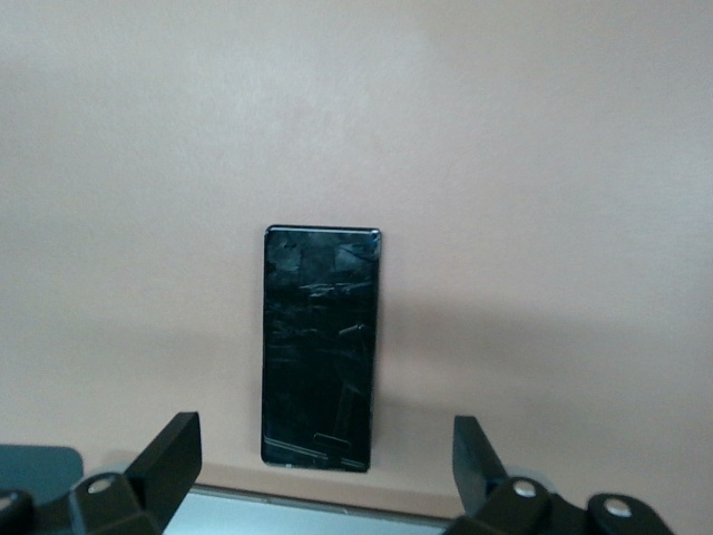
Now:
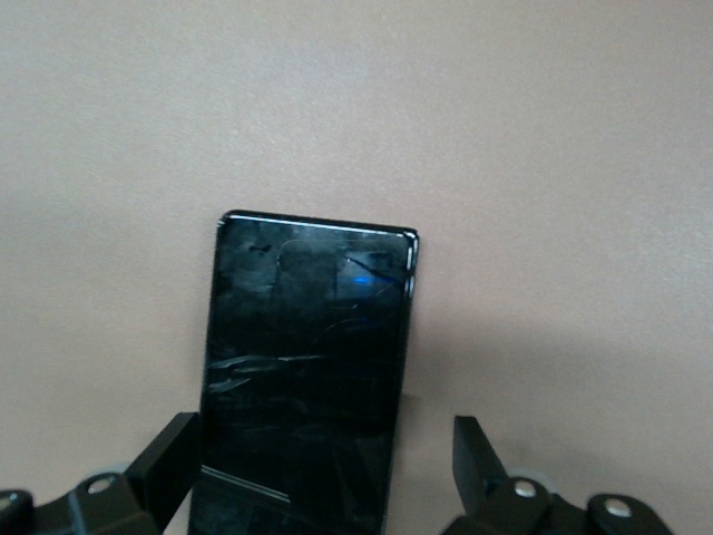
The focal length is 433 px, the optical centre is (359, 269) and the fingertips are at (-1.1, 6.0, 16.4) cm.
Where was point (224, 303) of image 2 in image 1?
[272, 278]
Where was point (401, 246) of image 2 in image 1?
[370, 240]
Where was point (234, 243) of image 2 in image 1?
[275, 244]
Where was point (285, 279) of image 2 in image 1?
[306, 262]
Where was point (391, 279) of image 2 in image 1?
[365, 258]
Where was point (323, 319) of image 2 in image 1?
[329, 283]
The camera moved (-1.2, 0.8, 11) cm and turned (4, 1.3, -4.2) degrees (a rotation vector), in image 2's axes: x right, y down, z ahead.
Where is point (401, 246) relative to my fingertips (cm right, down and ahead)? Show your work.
Same point in image 1: (370, 240)
Lens distortion: small
Corrected for the turn = (370, 240) rotated by (-4, -1.3, 4.2) degrees = (361, 271)
Parallax in x = 361 - 401 = -40 px
Pixels from centre = 361 - 359 = 2 px
Depth = (focal length · move right - pixels from centre · move ahead) / parallax = (433 · (-1.2) - 2 · 11) / (-40) = (-519.6 - 22) / (-40) = -541.6 / (-40) = 13.5 cm
Right of the camera = (x - centre x) · depth / focal length = (401 - 359) · 13.5 / 433 = 1.3 cm
Down from the camera = (y - centre y) · depth / focal length = (246 - 269) · 13.5 / 433 = -0.7 cm
Offset = (right, down, depth) - fingertips = (1.3, -0.7, 13.5) - (-1.1, 6.0, 16.4) = (2.4, -6.7, -2.9) cm
If I closed now, would that point be between the fingertips? no
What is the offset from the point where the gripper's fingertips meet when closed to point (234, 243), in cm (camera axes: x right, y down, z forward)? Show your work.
Same point in image 1: (275, 244)
Lens distortion: small
Corrected for the turn = (275, 244) rotated by (-4, -1.3, 4.2) degrees = (266, 268)
Parallax in x = 266 - 234 = 32 px
Pixels from centre = 266 - 359 = -93 px
Depth = (focal length · move right - pixels from centre · move ahead) / parallax = (433 · (-1.2) - (-93) · 11) / 32 = (-519.6 - (-1023)) / 32 = 503.4 / 32 = 15.7 cm
Right of the camera = (x - centre x) · depth / focal length = (234 - 359) · 15.7 / 433 = -4.5 cm
Down from the camera = (y - centre y) · depth / focal length = (243 - 269) · 15.7 / 433 = -0.9 cm
Offset = (right, down, depth) - fingertips = (-4.5, -0.9, 15.7) - (-1.1, 6.0, 16.4) = (-3.4, -6.9, -0.7) cm
If I closed now, would that point be between the fingertips? no
